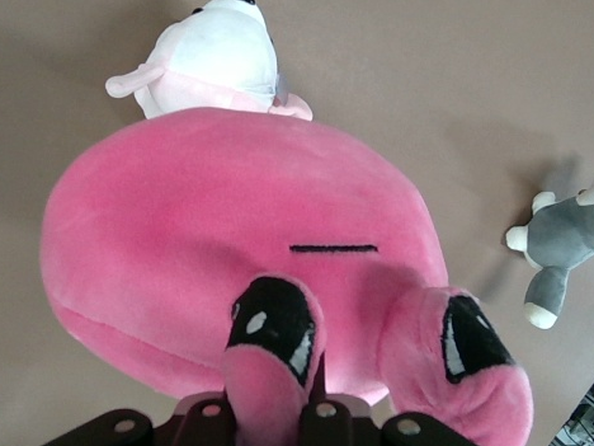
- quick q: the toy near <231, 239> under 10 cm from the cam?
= no
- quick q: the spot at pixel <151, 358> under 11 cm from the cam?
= no
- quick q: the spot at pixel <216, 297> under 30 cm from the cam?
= yes
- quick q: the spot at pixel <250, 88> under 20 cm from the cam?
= no
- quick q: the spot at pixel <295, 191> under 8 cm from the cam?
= no
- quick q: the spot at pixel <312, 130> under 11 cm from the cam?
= no
